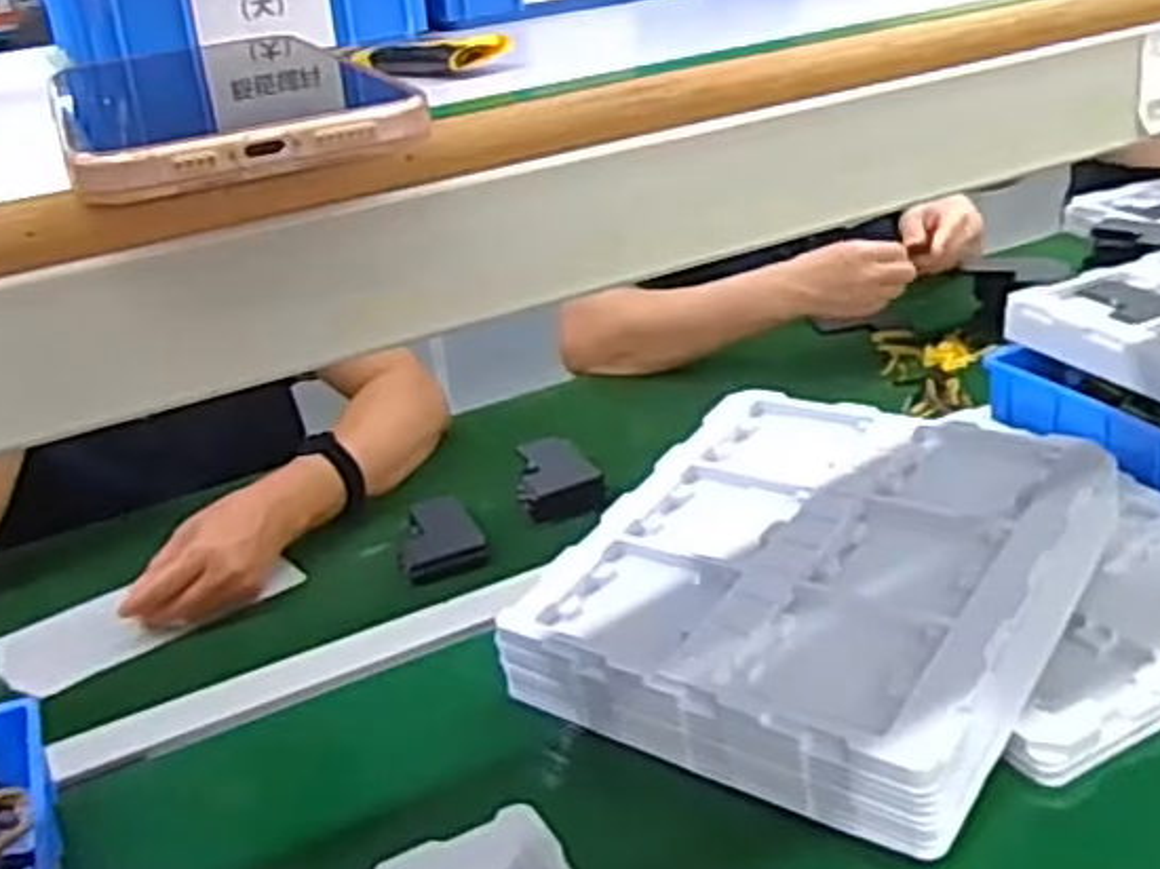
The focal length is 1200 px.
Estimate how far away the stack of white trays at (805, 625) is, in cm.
77.7
